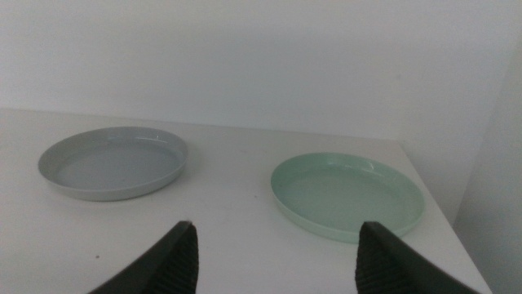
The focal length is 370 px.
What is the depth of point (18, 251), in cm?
34.8
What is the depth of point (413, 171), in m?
0.543
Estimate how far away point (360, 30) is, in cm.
57.1
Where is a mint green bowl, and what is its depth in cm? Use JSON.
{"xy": [338, 190], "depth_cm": 47.7}
